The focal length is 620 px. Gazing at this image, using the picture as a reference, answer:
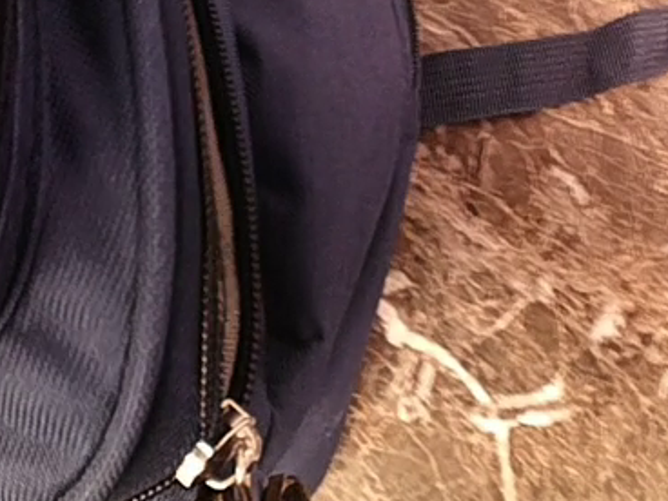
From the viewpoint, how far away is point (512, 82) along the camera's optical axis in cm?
19.6

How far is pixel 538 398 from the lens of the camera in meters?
0.19

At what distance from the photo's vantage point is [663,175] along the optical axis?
191mm

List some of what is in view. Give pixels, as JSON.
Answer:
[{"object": "student bag", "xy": [49, 206]}]

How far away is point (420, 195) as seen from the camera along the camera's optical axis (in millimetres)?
202

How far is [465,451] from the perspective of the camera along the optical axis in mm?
196

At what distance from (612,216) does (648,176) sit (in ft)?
0.06

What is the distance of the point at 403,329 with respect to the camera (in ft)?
0.66

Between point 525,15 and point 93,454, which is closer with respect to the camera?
point 93,454

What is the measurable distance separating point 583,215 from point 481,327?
0.162ft

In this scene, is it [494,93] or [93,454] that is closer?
[93,454]

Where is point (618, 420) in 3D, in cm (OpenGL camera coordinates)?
(9.5, -5.7, -19.0)

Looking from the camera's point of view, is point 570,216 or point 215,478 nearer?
point 215,478

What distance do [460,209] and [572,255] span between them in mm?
41

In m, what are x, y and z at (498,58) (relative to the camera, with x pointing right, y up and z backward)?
(0.056, 0.062, -0.196)

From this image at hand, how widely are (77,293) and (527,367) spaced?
0.514 feet

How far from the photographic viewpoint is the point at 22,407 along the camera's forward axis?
0.08 metres

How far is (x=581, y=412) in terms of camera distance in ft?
0.63
